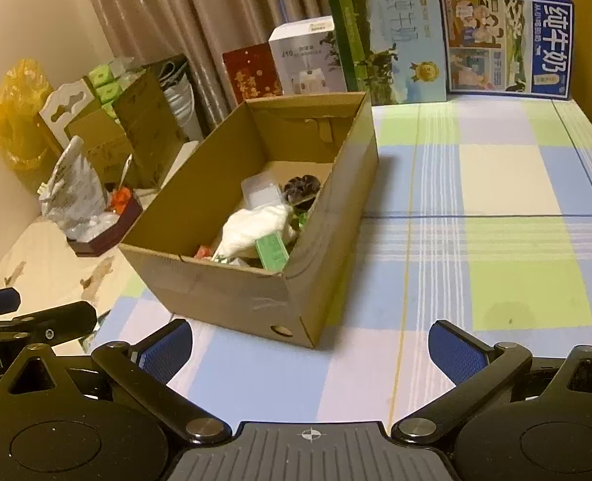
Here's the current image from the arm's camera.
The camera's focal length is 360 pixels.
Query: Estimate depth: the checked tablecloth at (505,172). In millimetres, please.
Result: About 479 mm.
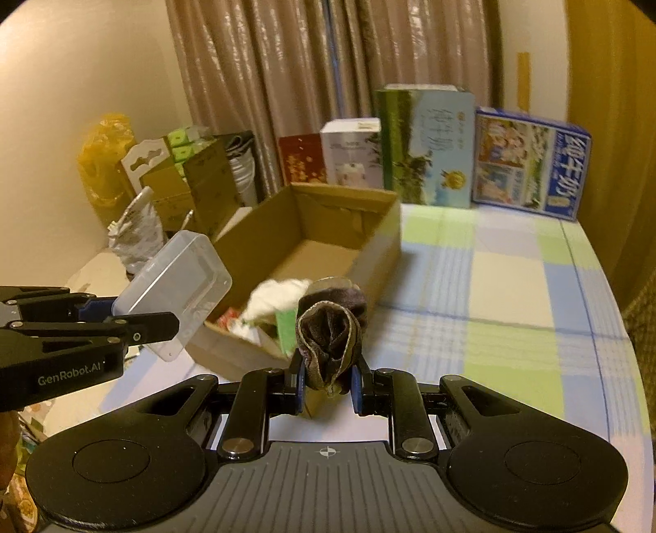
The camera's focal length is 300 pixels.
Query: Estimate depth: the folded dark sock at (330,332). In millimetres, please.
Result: About 116 mm.
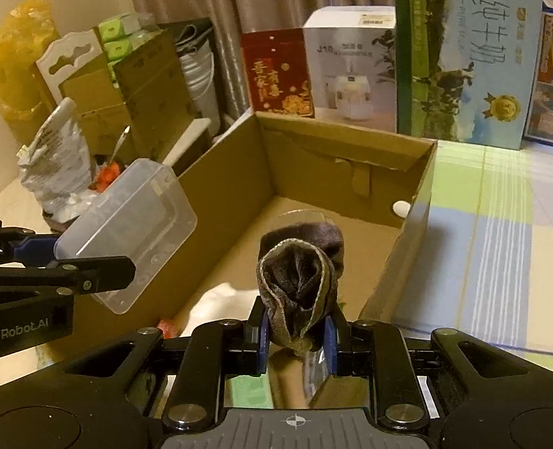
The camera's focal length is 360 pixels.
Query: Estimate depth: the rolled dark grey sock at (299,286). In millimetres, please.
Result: About 116 mm.
